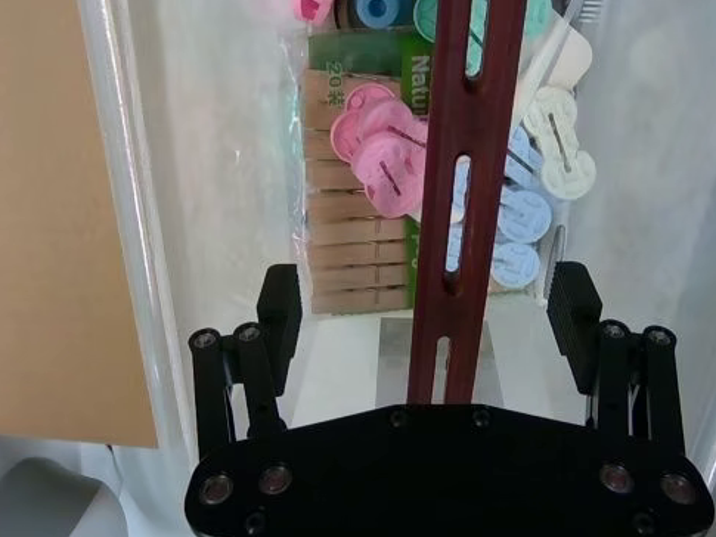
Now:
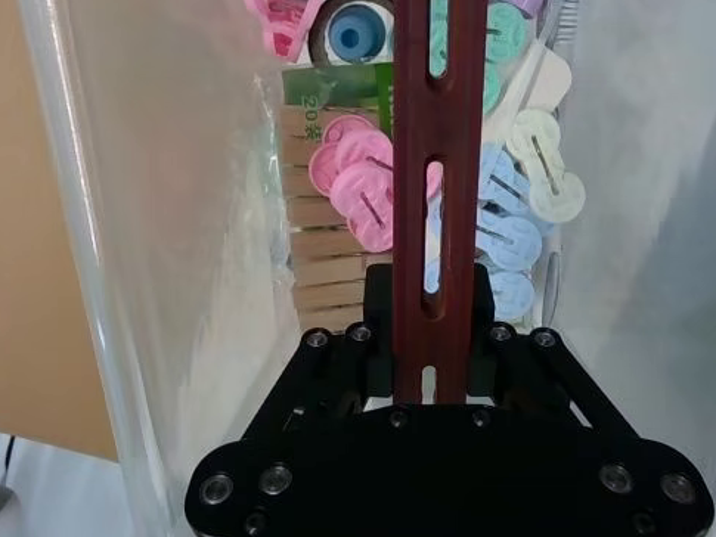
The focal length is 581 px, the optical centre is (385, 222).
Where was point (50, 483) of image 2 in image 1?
[155, 462]
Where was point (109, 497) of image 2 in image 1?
hidden
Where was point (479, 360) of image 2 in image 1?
moved
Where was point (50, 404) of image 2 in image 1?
[87, 416]
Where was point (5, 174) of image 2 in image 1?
out of view
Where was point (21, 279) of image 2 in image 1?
[7, 301]
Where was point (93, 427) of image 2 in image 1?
[135, 430]
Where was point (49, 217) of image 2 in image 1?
[6, 232]
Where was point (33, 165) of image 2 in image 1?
out of view
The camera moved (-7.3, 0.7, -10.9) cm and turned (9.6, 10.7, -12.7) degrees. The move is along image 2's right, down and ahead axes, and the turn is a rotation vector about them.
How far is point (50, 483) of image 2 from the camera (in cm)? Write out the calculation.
Same point in image 1: (155, 462)
Lens distortion: small
With the camera's turn undone = (155, 462) rotated by (-9.6, -10.7, 12.7) degrees = (-82, 537)
Disparity in x = -82 - 50 = -132 px
Pixels from centre = -82 - 385 = -467 px
Depth = (focal length * move right - pixels from centre * move ahead) / disparity = (581 * (-7.3) - (-467) * (-10.9)) / (-132) = (-4241.3 - 5090.3) / (-132) = -9331.6 / (-132) = 70.7 cm
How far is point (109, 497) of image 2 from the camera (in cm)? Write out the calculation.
Same point in image 1: hidden, so can't triangulate
Depth by eye: about 81.2 cm
